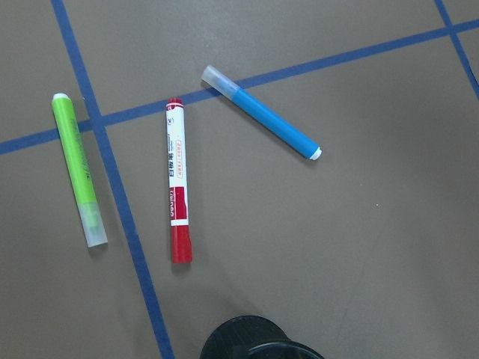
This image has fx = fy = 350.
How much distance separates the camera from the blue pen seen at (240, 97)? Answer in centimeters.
32.4 cm.
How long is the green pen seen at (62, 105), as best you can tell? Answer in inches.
5.2 in.
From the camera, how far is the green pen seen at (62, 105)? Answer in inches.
11.7 in.
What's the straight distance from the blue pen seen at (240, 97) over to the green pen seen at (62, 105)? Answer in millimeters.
155 mm.
